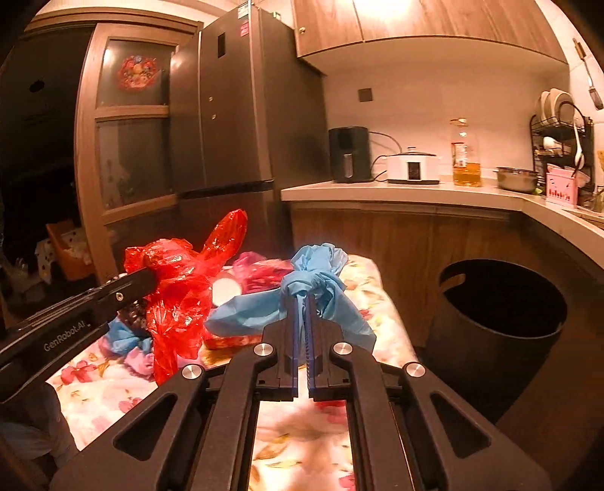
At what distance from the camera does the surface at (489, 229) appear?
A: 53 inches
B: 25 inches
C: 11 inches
B: 25 inches

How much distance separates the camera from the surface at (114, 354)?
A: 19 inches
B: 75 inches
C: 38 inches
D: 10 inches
D: 10 inches

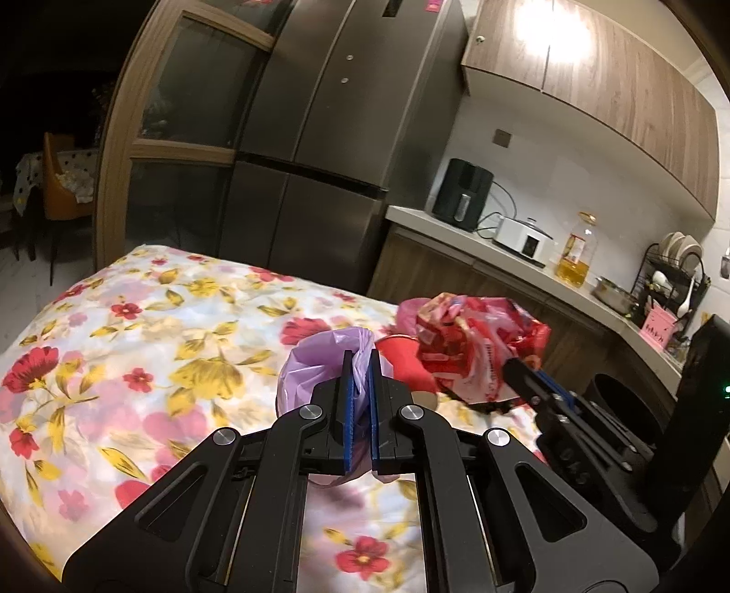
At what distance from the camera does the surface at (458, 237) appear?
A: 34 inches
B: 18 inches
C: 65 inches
A: 34 inches

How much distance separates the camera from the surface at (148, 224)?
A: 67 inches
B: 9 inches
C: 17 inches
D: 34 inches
D: 34 inches

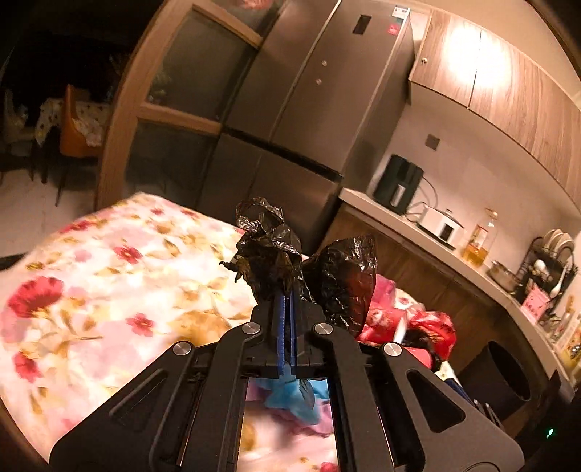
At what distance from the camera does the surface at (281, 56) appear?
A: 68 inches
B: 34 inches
B: 34 inches

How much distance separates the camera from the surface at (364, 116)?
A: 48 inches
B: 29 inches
B: 29 inches

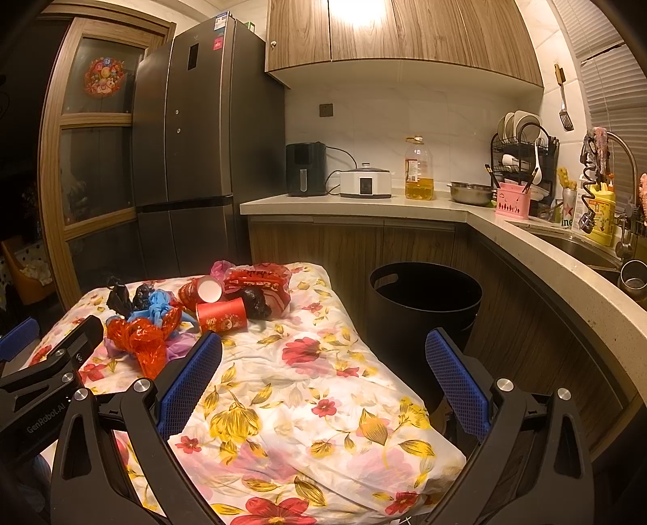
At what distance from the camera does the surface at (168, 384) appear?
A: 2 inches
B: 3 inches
B: 3 inches

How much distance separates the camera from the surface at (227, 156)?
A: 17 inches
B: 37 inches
B: 37 inches

